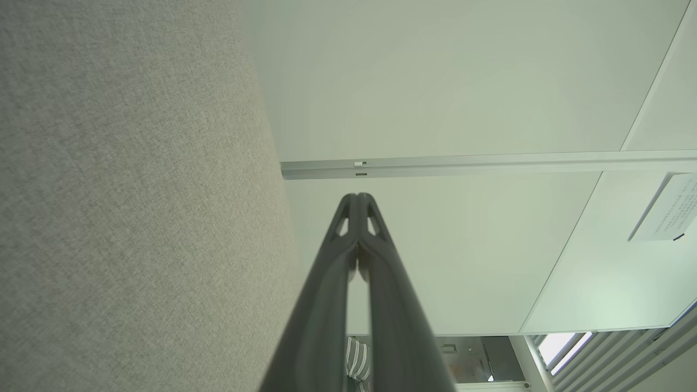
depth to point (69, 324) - 12 cm
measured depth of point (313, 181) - 81 cm
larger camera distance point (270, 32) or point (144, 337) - point (270, 32)
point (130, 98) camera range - 15 cm
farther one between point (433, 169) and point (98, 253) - point (433, 169)
